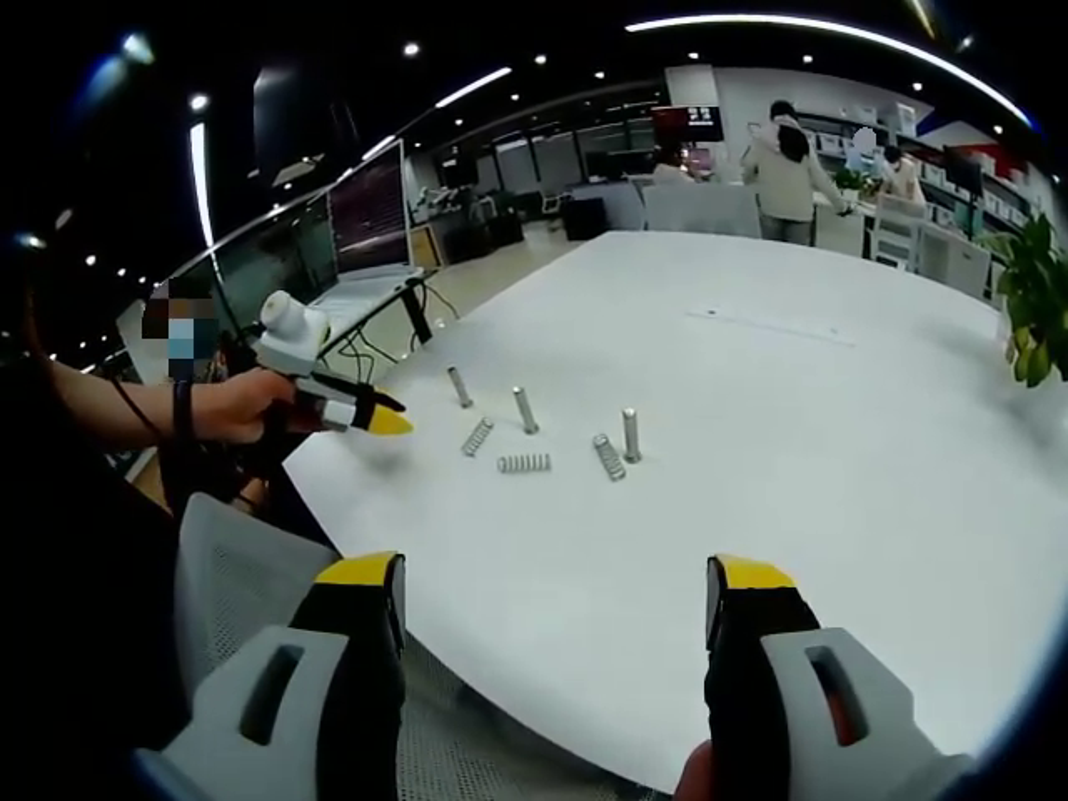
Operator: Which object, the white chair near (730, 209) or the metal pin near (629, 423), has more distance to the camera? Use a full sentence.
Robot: Given the white chair near (730, 209) and the metal pin near (629, 423), the farther one from the lens is the white chair.
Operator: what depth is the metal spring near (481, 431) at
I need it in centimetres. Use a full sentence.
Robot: Relative to the camera, the metal spring near (481, 431) sits at a depth of 41 centimeters.
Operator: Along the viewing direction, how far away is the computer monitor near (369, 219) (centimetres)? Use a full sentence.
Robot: From where the picture was taken, the computer monitor near (369, 219) is about 54 centimeters away.
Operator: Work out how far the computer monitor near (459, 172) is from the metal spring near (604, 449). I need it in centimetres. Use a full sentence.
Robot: The straight-line distance between the computer monitor near (459, 172) and the metal spring near (604, 449) is 579 centimeters.
